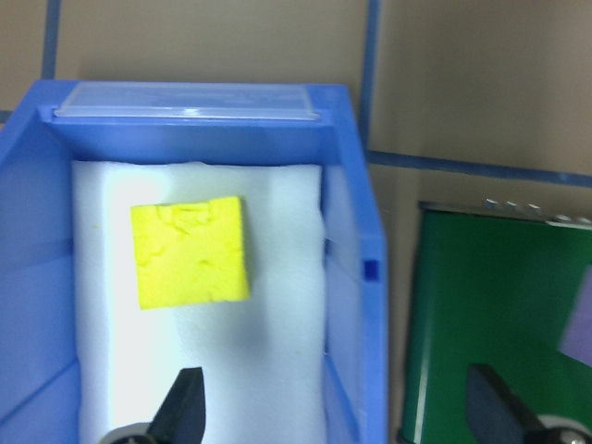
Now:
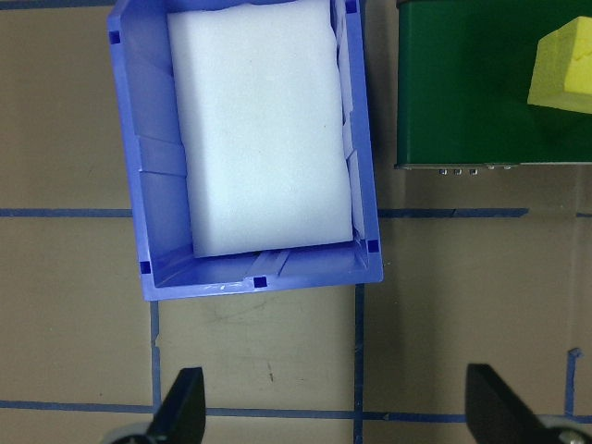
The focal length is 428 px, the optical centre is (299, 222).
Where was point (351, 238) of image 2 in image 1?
out of view
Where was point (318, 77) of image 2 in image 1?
[295, 281]
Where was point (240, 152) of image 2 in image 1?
[168, 379]
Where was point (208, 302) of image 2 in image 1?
out of view
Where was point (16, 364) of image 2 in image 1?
out of view
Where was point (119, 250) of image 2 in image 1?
out of view
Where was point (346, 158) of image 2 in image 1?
[325, 403]
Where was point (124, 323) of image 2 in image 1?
out of view
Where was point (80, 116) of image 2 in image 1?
out of view
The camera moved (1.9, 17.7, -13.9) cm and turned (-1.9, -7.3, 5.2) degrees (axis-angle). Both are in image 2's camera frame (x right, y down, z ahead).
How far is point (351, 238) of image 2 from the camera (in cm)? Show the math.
Same point in image 1: out of view, so can't triangulate
Depth by eye ≈ 44.7 cm
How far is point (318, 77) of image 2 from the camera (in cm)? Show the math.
Same point in image 1: (295, 281)
Lens distortion: small
With the camera's turn undone = (295, 281) rotated by (1.9, 7.3, -5.2) degrees = (354, 265)
Shift in y = 265 - 77 = 188 px
Pixels from centre = 265 - 222 = 43 px
Depth = (focal length · move down - pixels from centre · move ahead) / shift = (428 · 17.7 - 43 · (-13.9)) / 188 = (7575.6 - (-597.7)) / 188 = 8173.3 / 188 = 43.5 cm
